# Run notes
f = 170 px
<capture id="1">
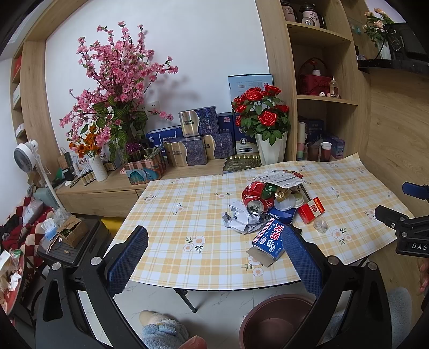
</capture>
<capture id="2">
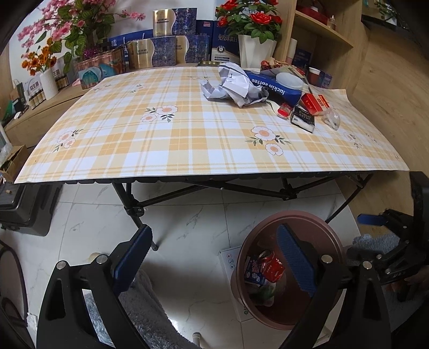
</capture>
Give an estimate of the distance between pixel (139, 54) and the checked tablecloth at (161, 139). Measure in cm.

~73.5 centimeters

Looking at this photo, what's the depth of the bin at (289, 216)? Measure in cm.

~33.2 centimeters

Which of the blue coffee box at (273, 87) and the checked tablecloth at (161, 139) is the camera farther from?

the blue coffee box

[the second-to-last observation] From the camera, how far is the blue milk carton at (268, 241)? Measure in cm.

~36.9 centimeters

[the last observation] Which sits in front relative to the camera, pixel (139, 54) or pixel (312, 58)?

pixel (139, 54)

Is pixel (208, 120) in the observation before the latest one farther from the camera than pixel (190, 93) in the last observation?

yes

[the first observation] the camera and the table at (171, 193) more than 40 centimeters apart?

yes

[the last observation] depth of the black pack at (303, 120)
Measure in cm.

~26.4 centimeters

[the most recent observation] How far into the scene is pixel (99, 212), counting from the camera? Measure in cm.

~63.0 centimeters

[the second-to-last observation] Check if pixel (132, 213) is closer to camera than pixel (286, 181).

no

